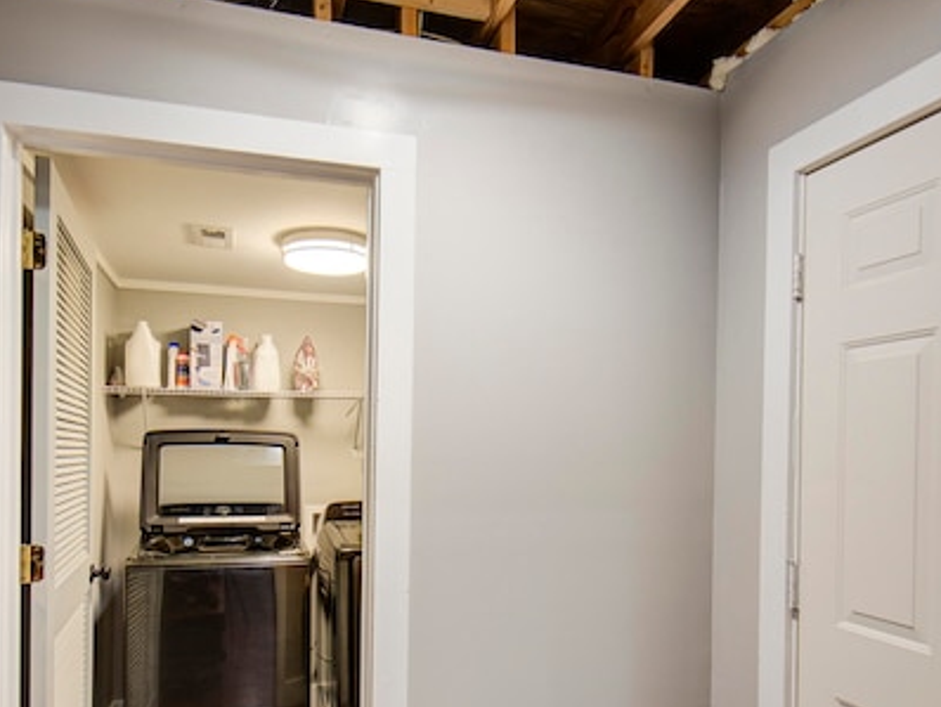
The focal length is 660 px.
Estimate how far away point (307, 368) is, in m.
3.418
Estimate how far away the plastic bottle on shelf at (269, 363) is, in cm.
327.7
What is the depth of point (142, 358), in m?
3.031
